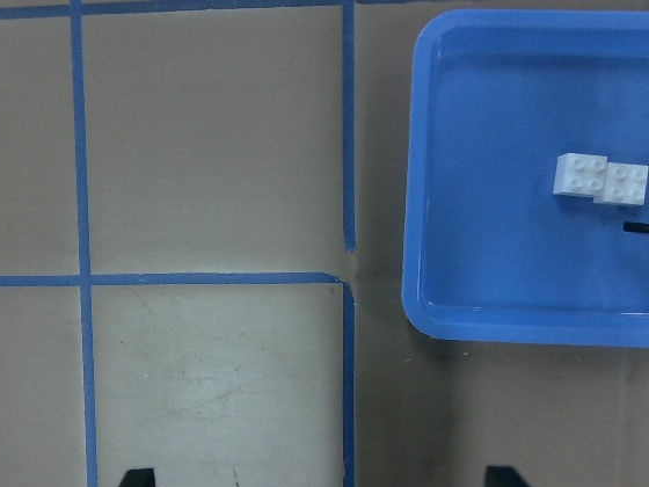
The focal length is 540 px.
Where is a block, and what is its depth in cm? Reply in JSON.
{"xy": [624, 188], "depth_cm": 43.9}
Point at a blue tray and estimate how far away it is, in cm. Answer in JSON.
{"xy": [511, 261], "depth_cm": 46.9}
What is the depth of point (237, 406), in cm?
49.5
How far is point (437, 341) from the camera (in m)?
0.479
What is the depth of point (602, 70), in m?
0.452
